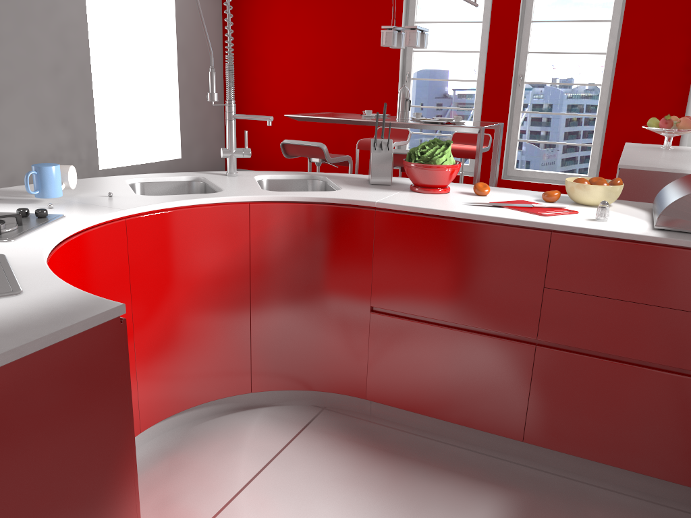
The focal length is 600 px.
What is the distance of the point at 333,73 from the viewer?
731cm

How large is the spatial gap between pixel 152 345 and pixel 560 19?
579 cm

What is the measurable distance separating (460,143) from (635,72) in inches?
74.0

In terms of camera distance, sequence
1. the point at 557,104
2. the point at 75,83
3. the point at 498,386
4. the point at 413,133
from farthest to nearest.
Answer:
the point at 413,133 > the point at 557,104 > the point at 75,83 > the point at 498,386

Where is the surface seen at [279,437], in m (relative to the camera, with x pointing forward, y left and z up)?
(2.24, 0.25, -0.67)

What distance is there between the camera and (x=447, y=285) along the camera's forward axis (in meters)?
2.08

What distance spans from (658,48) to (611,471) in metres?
5.13

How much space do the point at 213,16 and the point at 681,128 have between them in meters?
5.67

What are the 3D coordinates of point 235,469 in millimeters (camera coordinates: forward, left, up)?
(2044, 377, -718)

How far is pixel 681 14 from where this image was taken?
5.65m

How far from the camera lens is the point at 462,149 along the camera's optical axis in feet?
18.3

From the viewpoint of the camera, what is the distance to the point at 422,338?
2.17 meters

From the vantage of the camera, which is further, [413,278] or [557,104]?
[557,104]

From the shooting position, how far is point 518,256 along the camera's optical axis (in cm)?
195

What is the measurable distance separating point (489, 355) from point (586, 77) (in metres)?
5.13

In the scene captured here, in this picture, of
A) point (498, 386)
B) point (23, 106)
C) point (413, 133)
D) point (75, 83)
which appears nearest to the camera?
point (498, 386)

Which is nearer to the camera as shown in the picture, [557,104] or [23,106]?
[23,106]

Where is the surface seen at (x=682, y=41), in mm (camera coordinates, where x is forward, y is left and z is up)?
(5697, -3209, 2072)

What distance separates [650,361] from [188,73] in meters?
6.76

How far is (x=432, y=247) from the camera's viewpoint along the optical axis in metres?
2.07

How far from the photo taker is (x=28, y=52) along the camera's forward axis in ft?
17.8

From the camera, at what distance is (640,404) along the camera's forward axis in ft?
6.21
